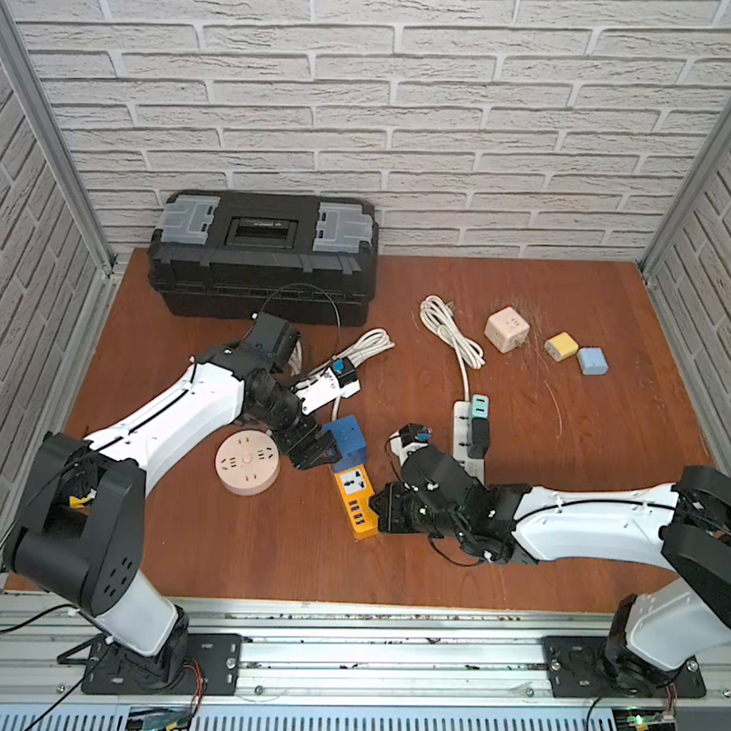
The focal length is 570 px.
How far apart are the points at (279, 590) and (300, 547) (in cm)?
6.6
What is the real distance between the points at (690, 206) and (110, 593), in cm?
116.1
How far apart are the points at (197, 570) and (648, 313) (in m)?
0.963
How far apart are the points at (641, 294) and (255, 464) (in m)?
0.856
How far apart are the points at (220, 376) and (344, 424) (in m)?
0.321
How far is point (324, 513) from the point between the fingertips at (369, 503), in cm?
7.8
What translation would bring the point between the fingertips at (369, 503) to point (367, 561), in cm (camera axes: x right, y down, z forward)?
-0.4, 8.1, -1.5
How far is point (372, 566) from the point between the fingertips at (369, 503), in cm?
8.9
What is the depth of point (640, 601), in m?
0.659
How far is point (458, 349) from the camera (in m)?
1.057
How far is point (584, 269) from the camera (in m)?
1.235
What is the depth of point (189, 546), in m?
0.858
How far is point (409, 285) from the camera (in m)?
1.200
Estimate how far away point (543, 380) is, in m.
1.047
